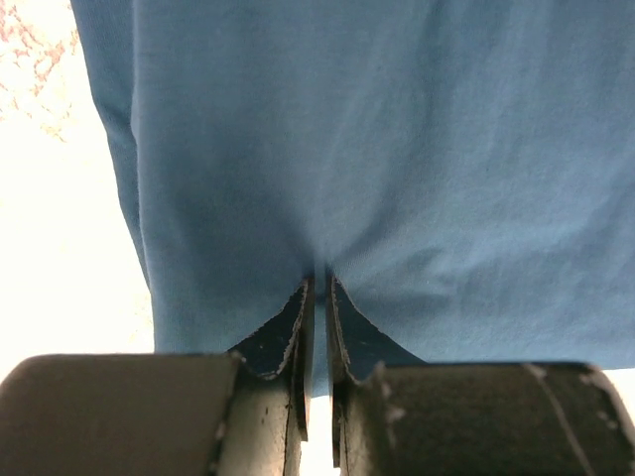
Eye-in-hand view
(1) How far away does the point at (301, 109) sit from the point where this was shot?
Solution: About 13.0cm.
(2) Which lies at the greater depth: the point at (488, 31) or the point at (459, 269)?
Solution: The point at (459, 269).
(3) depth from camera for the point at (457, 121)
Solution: About 13.9cm.
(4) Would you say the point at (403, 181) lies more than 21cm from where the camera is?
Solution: Nope.
